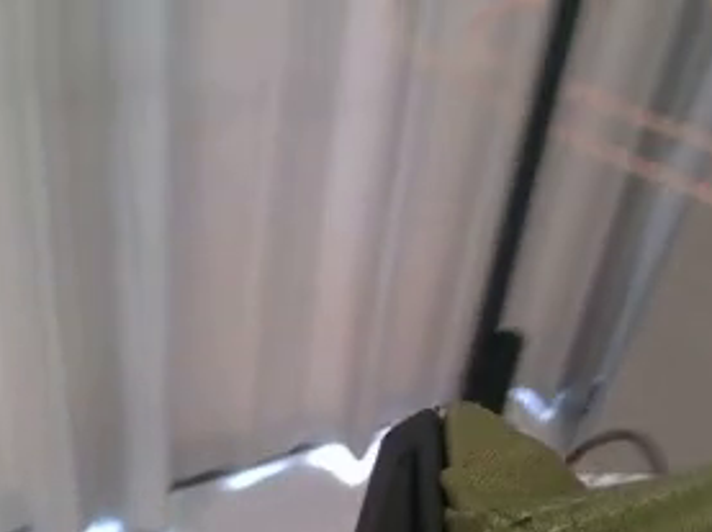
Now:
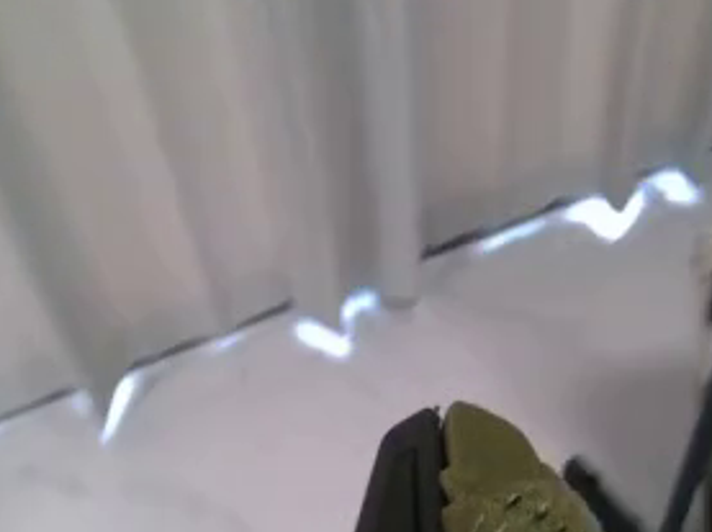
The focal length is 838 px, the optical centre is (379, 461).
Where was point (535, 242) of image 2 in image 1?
[282, 483]
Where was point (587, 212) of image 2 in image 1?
[330, 458]
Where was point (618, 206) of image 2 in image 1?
[358, 455]
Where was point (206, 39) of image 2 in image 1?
out of view
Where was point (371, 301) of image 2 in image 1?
[115, 531]
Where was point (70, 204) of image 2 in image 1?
out of view
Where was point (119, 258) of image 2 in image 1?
out of view
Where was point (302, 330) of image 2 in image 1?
out of view
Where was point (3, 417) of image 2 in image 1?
out of view
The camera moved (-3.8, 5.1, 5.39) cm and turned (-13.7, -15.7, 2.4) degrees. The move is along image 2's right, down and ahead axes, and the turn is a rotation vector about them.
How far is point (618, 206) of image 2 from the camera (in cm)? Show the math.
In image 1: (358, 455)
Lens distortion: small
With the camera's turn undone = (358, 455) rotated by (13.7, 15.7, -2.4) degrees = (592, 241)
Disparity in y = 241 - 206 = 35 px
Pixels from centre = 241 - 461 = -220 px
Depth = (focal length * move down - pixels from centre * move ahead) / disparity = (838 * 5.1 - (-220) * 5.39) / 35 = (4273.8 - (-1185.8)) / 35 = 5459.6 / 35 = 156.0 cm
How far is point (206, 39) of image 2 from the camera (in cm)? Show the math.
In image 1: out of view, so can't triangulate
Depth by eye ~ 108.3 cm
